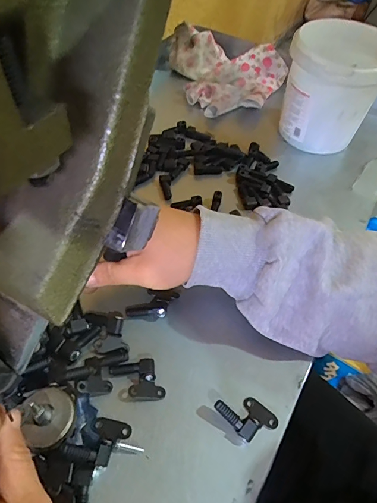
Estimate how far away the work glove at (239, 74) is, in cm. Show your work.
Opposite edges: (170, 66), (288, 67)
True size ≈ 18.5 cm
Size in the image = √((288 - 170)² + (67 - 66)²) = 118 px
Focal length ≈ 350 px
Depth = focal length · true size / size in the image = 350 · 18.5 / 118 = 54.9 cm
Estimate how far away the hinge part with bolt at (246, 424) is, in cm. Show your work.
Opposite edges: (217, 400), (252, 439)
True size ≈ 4.0 cm
Size in the image = √((252 - 217)² + (439 - 400)²) = 52 px
Depth = focal length · true size / size in the image = 350 · 4.0 / 52 = 26.9 cm
